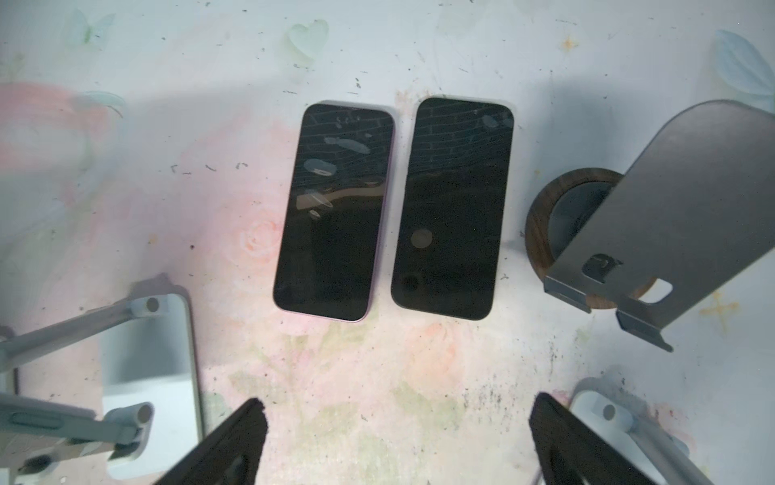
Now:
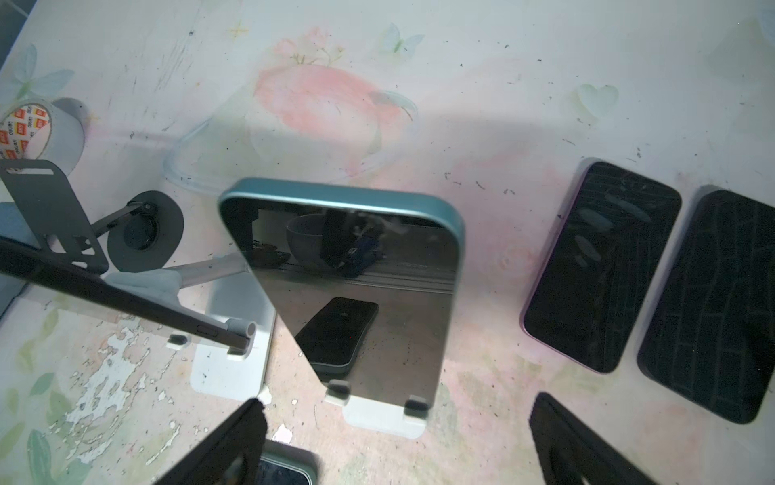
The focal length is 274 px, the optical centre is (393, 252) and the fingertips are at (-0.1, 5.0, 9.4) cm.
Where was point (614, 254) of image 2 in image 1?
[343, 196]
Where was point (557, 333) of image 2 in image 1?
[308, 297]
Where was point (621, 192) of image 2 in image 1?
[338, 130]
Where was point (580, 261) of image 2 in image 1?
[313, 215]
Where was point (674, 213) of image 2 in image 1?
[389, 136]
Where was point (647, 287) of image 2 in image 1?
[384, 219]
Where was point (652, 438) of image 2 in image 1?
[418, 363]
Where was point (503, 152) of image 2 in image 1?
[227, 124]
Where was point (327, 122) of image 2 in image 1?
[25, 149]
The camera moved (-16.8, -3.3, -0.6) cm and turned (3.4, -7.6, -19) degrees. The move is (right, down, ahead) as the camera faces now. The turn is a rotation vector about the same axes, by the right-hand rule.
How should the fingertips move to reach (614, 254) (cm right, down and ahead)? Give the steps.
Match in image 1: (343, 196)
Lens distortion: small
Corrected for the turn = (343, 196) rotated by (-3.4, 7.6, 19) degrees = (397, 206)
Shift in x = 397 − 614 = -217 px
Pixels from centre = 397 − 393 = 4 px
Depth = (focal length × move right − pixels from centre × move ahead) / shift = (274 × (-16.8) − 4 × (-0.6)) / (-217) = (-4603.2 − (-2.4)) / (-217) = -4600.8 / (-217) = 21.2 cm
Right of the camera ≈ 17.1 cm
Down from the camera ≈ 0.0 cm
Offset = (right, down, depth) − fingertips = (17.1, 0.0, 21.2) − (-0.1, 5.0, 9.4) = (17.2, -5.0, 11.8) cm
Is that point where the fingertips would close? no
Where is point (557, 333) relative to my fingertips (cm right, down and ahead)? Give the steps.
Match in image 1: (308, 297)
Lens distortion: small
Corrected for the turn = (308, 297) rotated by (-3.4, 7.6, 19) degrees = (333, 288)
Shift in x = 333 − 557 = -224 px
Pixels from centre = 333 − 393 = -60 px
Depth = (focal length × move right − pixels from centre × move ahead) / shift = (274 × (-16.8) − (-60) × (-0.6)) / (-224) = (-4603.2 − 36) / (-224) = -4639.2 / (-224) = 20.7 cm
Right of the camera ≈ 12.4 cm
Down from the camera ≈ 5.7 cm
Offset = (right, down, depth) − fingertips = (12.4, 5.7, 20.7) − (-0.1, 5.0, 9.4) = (12.5, 0.7, 11.3) cm
Is that point where the fingertips would close? no
